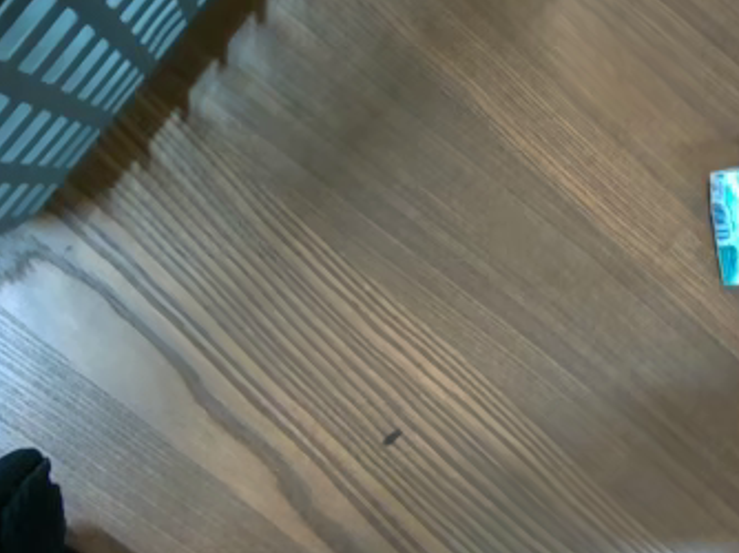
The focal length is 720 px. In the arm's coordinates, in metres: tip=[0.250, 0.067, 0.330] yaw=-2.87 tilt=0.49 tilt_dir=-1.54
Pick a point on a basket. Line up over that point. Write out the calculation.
Basket: pixel (43, 78)
Spot straight below the gripper: (345, 298)
Gap right in the image ~ -0.112 m
Gap up in the image ~ 0.089 m
Image right, in the arm's axes = (cos(yaw), sin(yaw)) = (cos(-2.87), sin(-2.87)) = (-0.963, -0.268)
Image up, in the arm's axes = (-sin(yaw), cos(yaw)) = (0.268, -0.963)
Move = gap right * image right + gap up * image up = -0.112 * (-0.963, -0.268) + 0.089 * (0.268, -0.963) = (0.132, -0.056) m
New position = tip + move = (0.250, 0.067) + (0.132, -0.056) = (0.382, 0.011) m
Distance to move = sqrt(0.132**2 + (-0.056)**2) = 0.143 m
Lined up before moving (within 0.02 m)? 0.143 >= 0.02, so no
